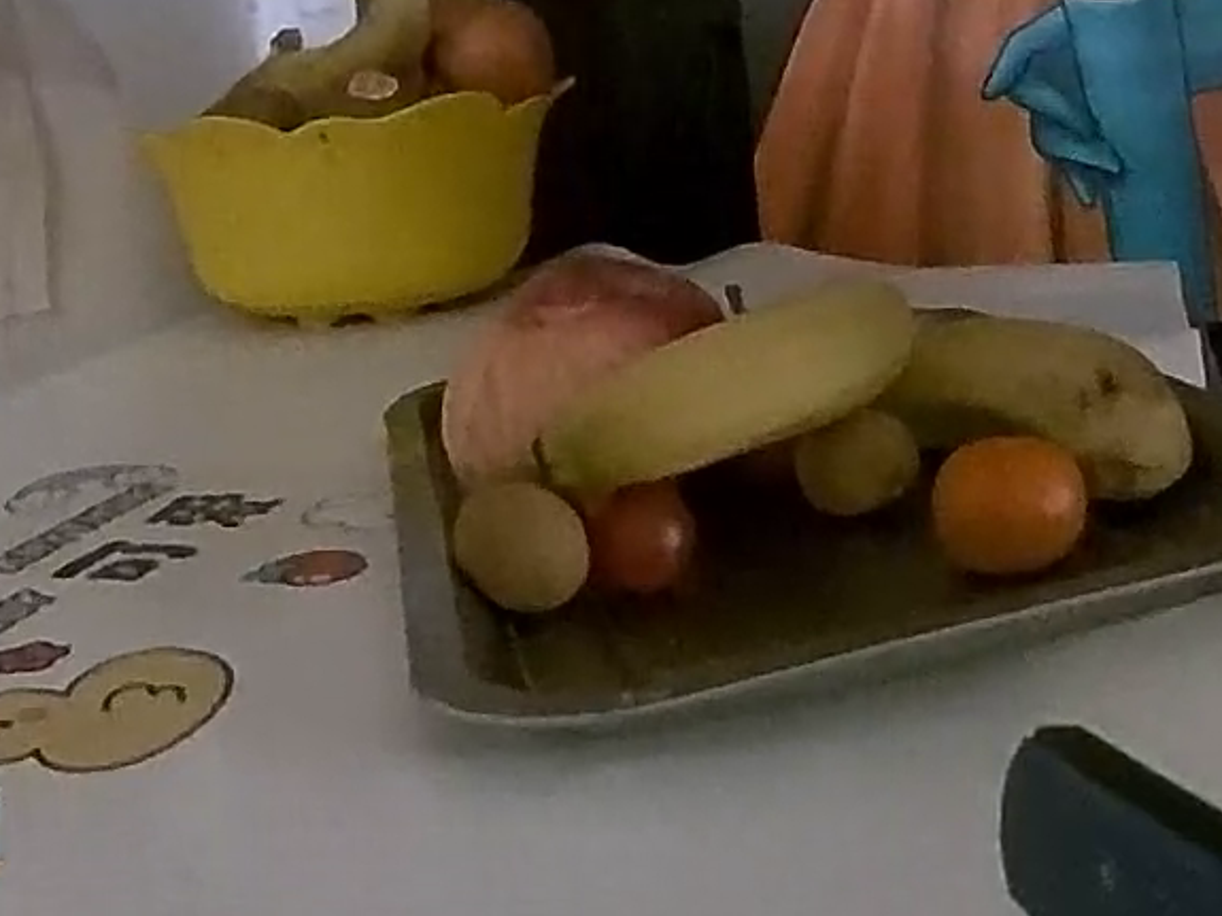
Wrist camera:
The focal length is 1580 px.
Seen from the camera, the yellow bowl lies at a depth of 71.6 cm.
Measured across, the small yellow-green round fruit at column 523, row 549 comes to 3.1 cm.
